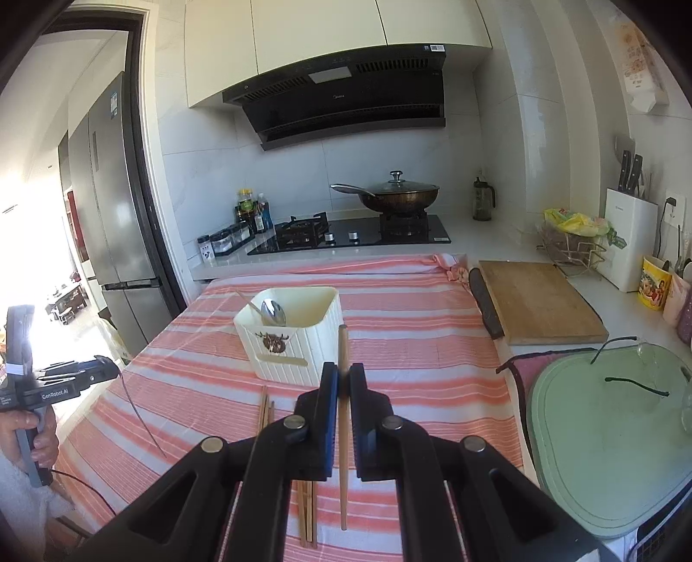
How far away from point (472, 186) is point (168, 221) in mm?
1348

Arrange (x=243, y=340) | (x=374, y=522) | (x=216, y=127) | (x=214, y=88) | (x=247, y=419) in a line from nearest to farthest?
1. (x=374, y=522)
2. (x=247, y=419)
3. (x=243, y=340)
4. (x=214, y=88)
5. (x=216, y=127)

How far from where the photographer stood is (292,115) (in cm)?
98.0

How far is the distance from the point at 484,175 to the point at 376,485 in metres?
1.260

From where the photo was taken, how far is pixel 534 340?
0.328 m

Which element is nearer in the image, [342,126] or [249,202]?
[342,126]

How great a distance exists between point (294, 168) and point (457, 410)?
1316 millimetres

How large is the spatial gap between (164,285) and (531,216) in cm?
143.2

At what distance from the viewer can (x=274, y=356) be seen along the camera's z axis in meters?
0.418

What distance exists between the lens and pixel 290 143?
3.676 ft

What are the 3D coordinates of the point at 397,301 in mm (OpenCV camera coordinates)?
(136, 7, 634)

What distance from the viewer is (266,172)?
1.292 metres

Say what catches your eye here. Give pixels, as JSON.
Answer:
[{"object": "thin black cable", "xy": [90, 486]}]

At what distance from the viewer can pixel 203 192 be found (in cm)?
103.2

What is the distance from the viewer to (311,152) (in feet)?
3.932

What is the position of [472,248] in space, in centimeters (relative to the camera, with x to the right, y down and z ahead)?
(40.7, -15.6, 74.3)

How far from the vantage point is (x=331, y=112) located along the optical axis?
0.958 meters
